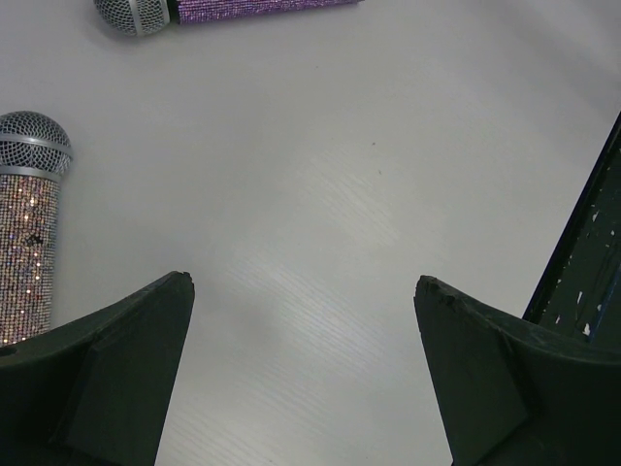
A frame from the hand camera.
Query: Find the depth of pixel (245, 21). [mm] Leave out the unit.
Result: 345
Query: Find the depth of pixel (364, 384). [mm] Leave out the unit.
Result: 330
Query: Find the depth of pixel (132, 222). [mm] Leave out the unit.
Result: 300
Query: Find the depth of pixel (439, 382). [mm] Leave out the unit.
Result: 122
Query: Find the depth of pixel (555, 14). [mm] Leave out the unit.
Result: 440
